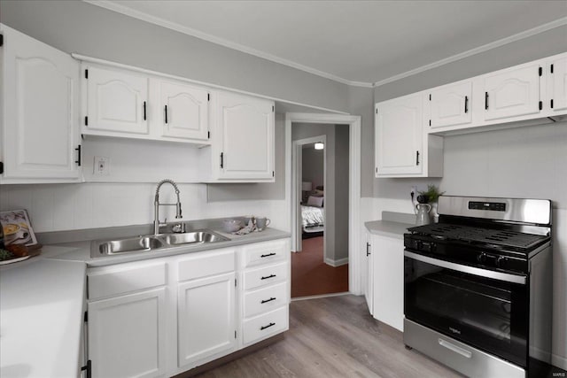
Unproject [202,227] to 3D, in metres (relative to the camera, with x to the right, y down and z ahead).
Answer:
(-0.69, 0.32, 2.45)

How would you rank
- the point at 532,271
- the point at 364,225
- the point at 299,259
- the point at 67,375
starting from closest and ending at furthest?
the point at 67,375 → the point at 532,271 → the point at 364,225 → the point at 299,259

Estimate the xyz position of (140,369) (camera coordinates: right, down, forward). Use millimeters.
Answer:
(-839, 1060, 1687)

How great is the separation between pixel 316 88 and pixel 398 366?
2.52 meters

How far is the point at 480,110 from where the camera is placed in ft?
6.97

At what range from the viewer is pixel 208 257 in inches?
76.0

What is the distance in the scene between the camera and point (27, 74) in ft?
4.75

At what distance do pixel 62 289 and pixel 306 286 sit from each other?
2.84m

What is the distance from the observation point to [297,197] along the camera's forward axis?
4762mm

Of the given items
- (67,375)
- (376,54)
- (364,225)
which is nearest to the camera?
(67,375)

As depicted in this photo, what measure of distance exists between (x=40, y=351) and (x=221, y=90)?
195 cm

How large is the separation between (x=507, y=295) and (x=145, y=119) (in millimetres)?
2505

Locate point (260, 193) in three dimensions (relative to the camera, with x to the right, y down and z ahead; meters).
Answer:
(-0.22, 0.04, 2.84)

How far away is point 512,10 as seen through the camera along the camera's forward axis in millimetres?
1887

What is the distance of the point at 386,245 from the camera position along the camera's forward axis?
2508 millimetres

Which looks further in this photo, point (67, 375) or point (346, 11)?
point (346, 11)

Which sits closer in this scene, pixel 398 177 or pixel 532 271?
pixel 532 271

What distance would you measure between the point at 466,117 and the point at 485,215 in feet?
2.61

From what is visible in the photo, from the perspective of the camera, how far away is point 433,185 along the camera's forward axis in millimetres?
2742

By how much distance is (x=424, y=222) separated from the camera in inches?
102

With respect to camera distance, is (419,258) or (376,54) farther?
(376,54)

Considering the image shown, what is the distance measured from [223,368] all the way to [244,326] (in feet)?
1.01

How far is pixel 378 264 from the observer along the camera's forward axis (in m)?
2.58
